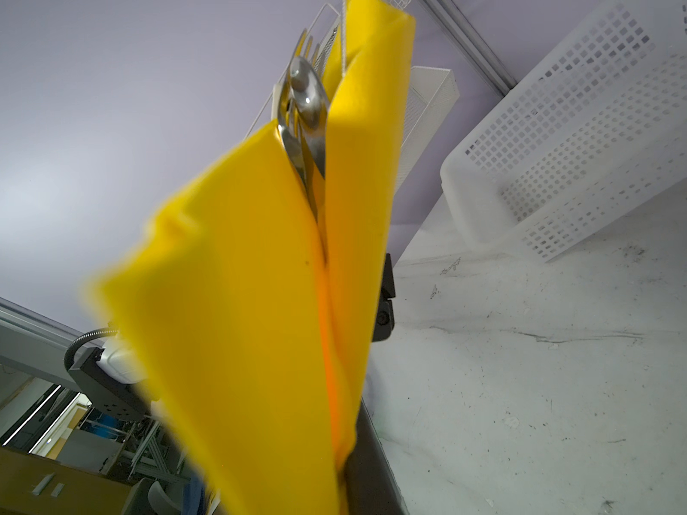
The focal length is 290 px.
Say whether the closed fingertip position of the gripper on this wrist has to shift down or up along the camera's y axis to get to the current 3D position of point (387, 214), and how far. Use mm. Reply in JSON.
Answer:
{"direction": "up", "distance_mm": 58}

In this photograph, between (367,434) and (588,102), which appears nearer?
(367,434)

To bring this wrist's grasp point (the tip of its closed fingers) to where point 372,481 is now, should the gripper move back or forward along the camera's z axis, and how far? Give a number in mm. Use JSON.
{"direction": "back", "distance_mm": 32}

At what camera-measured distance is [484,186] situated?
0.52 metres

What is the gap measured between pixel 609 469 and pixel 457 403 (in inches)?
6.38

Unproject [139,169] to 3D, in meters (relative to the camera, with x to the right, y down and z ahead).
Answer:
(-0.420, -0.170, 0.573)

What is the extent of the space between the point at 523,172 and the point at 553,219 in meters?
0.22

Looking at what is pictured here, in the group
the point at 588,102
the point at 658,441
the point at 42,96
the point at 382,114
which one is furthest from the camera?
the point at 42,96

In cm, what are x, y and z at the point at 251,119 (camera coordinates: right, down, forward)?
(-19.5, -27.1, 59.5)

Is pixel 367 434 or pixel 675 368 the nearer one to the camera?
pixel 367 434

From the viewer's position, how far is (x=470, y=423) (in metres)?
0.38

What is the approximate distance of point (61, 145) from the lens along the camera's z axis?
0.53m

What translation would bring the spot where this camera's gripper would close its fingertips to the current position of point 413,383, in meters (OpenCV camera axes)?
(0.118, 0.144, 0.390)

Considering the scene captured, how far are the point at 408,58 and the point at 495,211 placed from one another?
1.503 ft

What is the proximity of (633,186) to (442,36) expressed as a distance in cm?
53.6

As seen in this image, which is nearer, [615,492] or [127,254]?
[615,492]

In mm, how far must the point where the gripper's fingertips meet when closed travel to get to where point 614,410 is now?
322

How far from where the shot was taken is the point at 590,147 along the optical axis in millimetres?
431

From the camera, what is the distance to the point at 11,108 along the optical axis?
500 millimetres

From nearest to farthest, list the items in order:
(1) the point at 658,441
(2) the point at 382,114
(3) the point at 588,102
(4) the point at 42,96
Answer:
1. (2) the point at 382,114
2. (1) the point at 658,441
3. (3) the point at 588,102
4. (4) the point at 42,96

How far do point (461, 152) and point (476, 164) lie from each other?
1.39 inches

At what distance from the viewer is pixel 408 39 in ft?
0.26

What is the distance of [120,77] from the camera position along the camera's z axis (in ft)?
1.72

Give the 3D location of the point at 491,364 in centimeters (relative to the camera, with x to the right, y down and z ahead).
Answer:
(19.4, 13.2, 39.4)

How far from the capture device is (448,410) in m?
0.41

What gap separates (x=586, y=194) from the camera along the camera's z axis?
0.997 feet

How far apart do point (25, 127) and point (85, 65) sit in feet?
0.52
